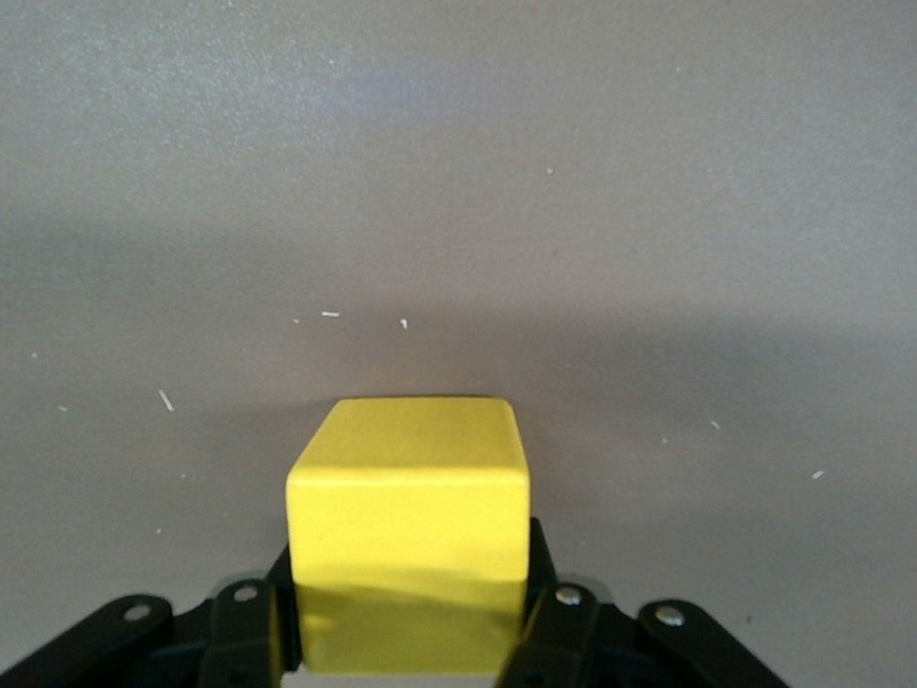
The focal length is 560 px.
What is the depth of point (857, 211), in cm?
14.9
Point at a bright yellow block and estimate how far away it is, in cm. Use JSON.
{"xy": [409, 486], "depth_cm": 11.4}
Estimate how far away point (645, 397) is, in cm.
16.0
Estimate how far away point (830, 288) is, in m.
0.153
